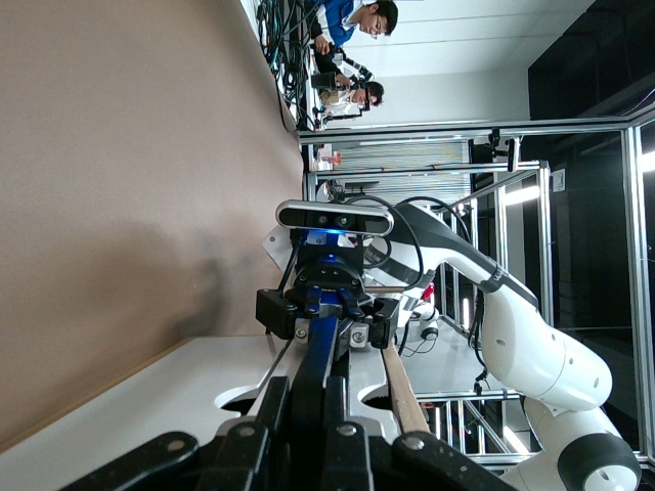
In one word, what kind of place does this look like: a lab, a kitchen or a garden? Lab
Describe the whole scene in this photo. The view is turned sideways and shows a black gripper in the foreground, with a camera bar mounted on another robot wrist and a white robot arm with dark bands. Metal framing surrounds the arms, and a plain brownish surface fills the left side. Two people and a tangle of black cables can be seen near the top.
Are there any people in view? Yes, near the top.
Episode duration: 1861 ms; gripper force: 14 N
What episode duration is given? The episode duration is 1861 ms.
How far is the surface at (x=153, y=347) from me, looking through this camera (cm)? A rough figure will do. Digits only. 34
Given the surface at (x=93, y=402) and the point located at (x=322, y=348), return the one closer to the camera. point located at (x=322, y=348)
